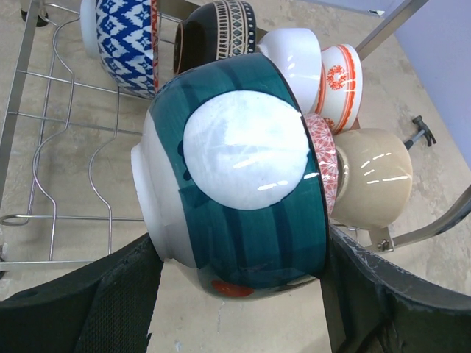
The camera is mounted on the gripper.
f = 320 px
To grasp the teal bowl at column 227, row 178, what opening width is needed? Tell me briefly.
The breadth of the teal bowl at column 227, row 178 is about 6 cm.
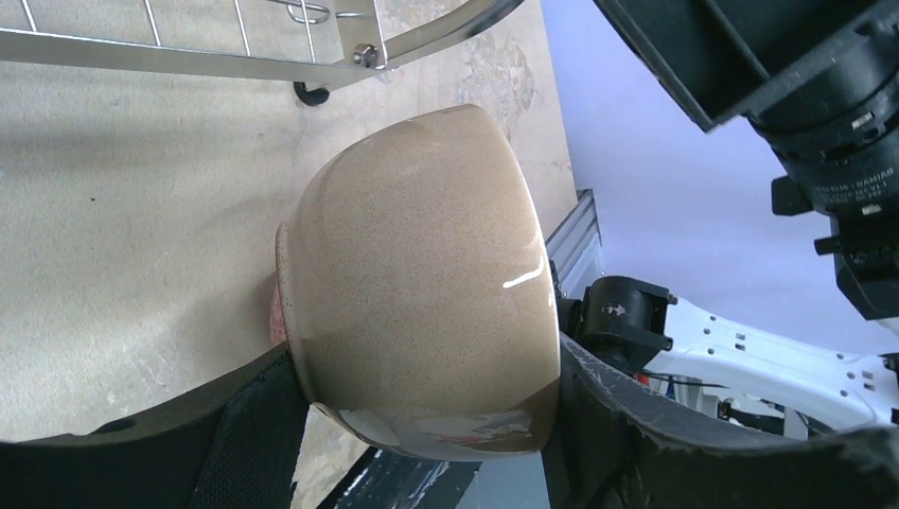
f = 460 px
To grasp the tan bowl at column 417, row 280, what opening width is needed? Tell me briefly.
The breadth of the tan bowl at column 417, row 280 is about 6 cm.
